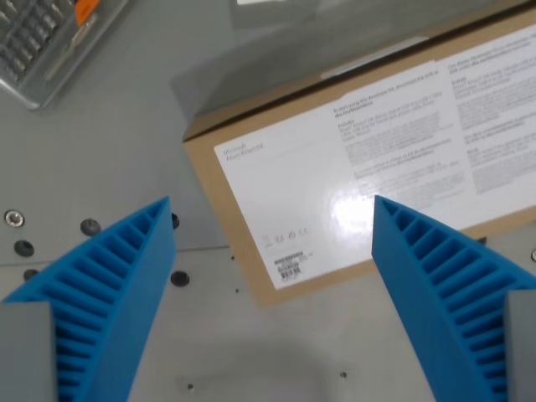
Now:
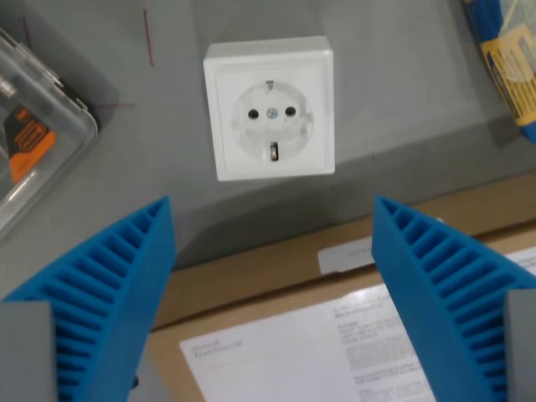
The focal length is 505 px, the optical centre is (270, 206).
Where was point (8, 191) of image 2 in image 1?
[74, 34]
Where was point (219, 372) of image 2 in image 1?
[246, 173]
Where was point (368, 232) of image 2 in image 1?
[361, 58]
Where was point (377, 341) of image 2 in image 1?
[370, 137]
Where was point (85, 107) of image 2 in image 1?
out of view
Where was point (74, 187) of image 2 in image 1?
[122, 39]
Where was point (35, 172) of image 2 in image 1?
[95, 17]
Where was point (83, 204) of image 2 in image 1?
[129, 55]
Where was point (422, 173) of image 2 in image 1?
[403, 11]
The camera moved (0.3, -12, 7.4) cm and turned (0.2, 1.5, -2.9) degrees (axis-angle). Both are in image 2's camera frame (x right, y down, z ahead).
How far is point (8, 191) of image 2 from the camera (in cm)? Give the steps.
Same point in image 1: (74, 34)
Lens distortion: small
Without the rotation = (74, 34) rotated by (-0.2, -1.5, 2.9) degrees = (68, 24)
Shift in y = 24 - 191 = -167 px
Pixels from centre = 24 - 206 = -182 px
Depth = (focal length * move down - pixels from centre * move ahead) / shift = (505 * (-12) - (-182) * 7.4) / (-167) = (-6060 - (-1346.8)) / (-167) = -4713.2 / (-167) = 28.2 cm
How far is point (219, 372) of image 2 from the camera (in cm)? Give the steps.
Same point in image 1: (246, 173)
Lens distortion: small
Without the rotation = (246, 173) rotated by (-0.2, -1.5, 2.9) degrees = (234, 173)
Shift in y = 173 - 372 = -199 px
Pixels from centre = 173 - 206 = -33 px
Depth = (focal length * move down - pixels from centre * move ahead) / shift = (505 * (-12) - (-33) * 7.4) / (-199) = (-6060 - (-244.2)) / (-199) = -5815.8 / (-199) = 29.2 cm
